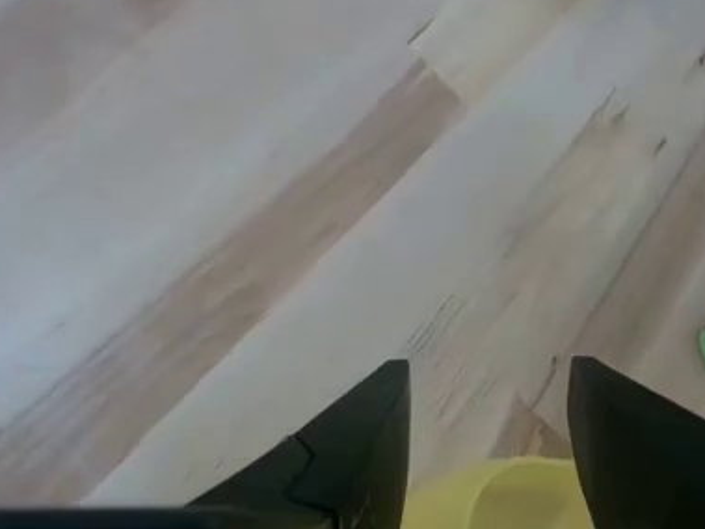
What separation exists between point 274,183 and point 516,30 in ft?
0.476

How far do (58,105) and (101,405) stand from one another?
3.87 inches

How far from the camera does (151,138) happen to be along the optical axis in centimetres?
21.7

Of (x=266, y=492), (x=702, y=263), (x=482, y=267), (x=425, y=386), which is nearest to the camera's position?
(x=266, y=492)

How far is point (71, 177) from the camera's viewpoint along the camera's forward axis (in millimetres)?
206

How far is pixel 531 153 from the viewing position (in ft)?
0.862

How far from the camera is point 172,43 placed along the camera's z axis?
229mm

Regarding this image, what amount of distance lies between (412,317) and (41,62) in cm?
15.1

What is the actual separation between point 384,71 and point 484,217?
0.240 feet

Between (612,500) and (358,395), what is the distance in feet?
0.130

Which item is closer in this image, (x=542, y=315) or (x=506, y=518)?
(x=506, y=518)

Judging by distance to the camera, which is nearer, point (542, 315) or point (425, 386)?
point (425, 386)

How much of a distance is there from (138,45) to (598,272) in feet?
0.662

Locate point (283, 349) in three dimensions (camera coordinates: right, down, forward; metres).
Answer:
(-0.022, 0.029, 0.209)

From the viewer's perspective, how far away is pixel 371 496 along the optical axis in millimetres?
70

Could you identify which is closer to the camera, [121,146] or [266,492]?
[266,492]

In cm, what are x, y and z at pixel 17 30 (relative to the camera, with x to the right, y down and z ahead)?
(-10.8, -7.6, 21.5)

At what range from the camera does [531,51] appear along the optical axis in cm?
28.0

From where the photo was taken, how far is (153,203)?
21.1 cm

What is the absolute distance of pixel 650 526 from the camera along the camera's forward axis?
6.9 cm

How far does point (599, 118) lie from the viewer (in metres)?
0.282

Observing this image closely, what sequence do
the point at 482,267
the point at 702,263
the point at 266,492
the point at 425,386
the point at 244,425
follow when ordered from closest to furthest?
the point at 266,492 → the point at 244,425 → the point at 425,386 → the point at 482,267 → the point at 702,263

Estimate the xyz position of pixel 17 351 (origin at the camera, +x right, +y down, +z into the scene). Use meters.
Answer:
(-0.095, 0.025, 0.188)
